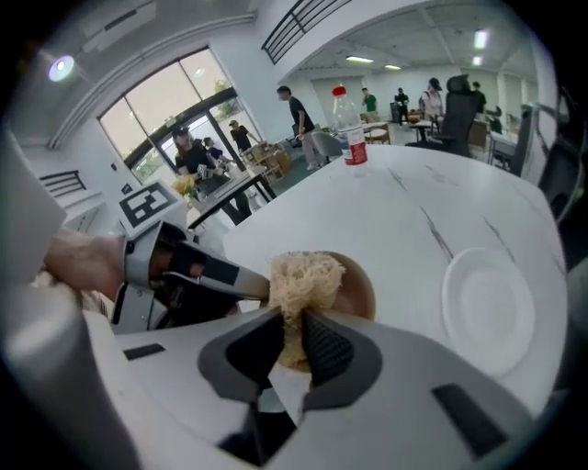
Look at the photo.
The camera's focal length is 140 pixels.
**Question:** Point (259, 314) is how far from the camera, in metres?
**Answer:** 0.089 metres

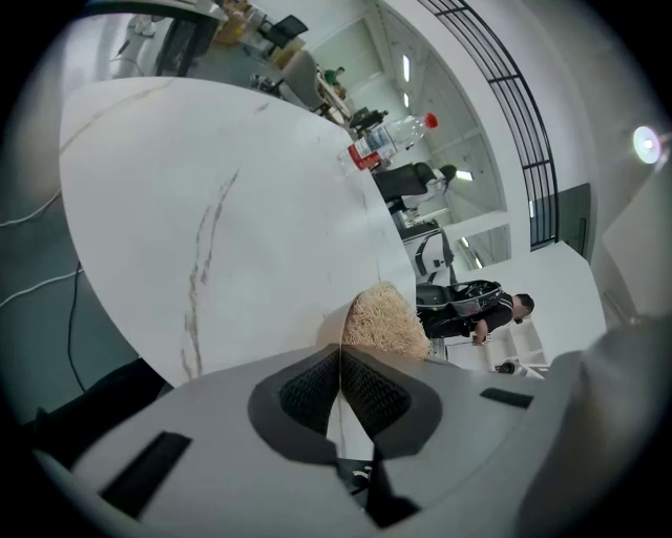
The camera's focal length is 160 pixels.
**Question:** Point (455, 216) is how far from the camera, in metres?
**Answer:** 4.202 metres

